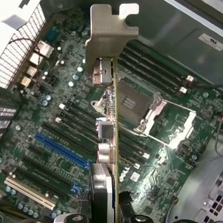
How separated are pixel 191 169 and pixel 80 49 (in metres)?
0.259

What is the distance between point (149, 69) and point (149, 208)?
22.0 cm

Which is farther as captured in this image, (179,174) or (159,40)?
(179,174)

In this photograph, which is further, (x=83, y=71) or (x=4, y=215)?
(x=83, y=71)

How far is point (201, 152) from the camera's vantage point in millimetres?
406

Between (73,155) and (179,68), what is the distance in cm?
21.4

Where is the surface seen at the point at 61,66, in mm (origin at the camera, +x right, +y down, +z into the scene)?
(-78, -70, 386)

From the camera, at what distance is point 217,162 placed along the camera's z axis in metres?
0.423

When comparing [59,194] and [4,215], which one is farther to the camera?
[59,194]

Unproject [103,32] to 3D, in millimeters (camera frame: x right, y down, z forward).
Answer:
(-4, -39, 124)

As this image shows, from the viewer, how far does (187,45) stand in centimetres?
33.9

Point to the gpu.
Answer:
[107, 106]

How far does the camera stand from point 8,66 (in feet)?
0.999

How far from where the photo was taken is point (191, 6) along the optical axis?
0.257 meters

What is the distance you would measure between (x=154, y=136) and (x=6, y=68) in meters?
0.239

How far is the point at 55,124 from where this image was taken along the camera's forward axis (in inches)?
15.01

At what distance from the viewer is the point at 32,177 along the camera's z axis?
0.369 m

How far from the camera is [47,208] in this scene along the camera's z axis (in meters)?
0.373
